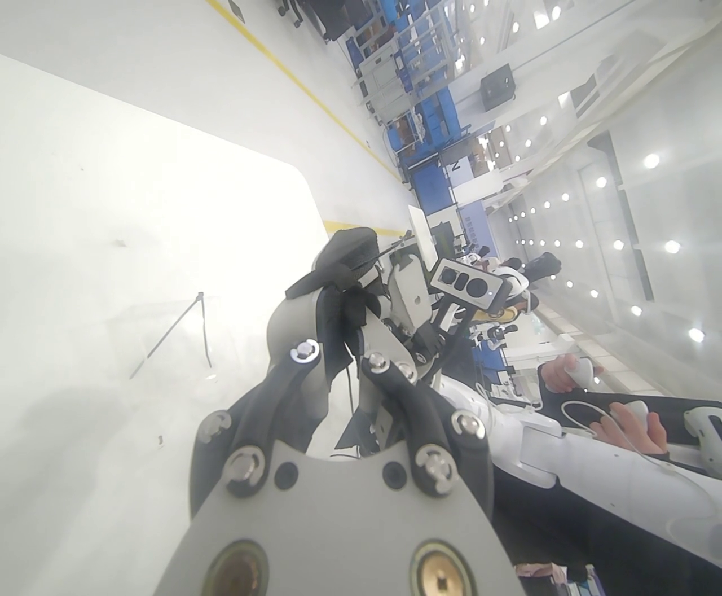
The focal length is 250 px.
So how far away from us is pixel 188,76 in this picture? Give it in centimeters. Number only.
134.8
Out of pixel 582,76 and pixel 103,502, which one is the farther away?
pixel 582,76
Which is the far one, pixel 374,168 or pixel 255,272?
pixel 374,168
camera to pixel 115,204 longer than camera to pixel 61,320? Answer yes or no.
yes
How distant is pixel 374,168 from pixel 103,502? Give it in centimeters. Number only.
453.3
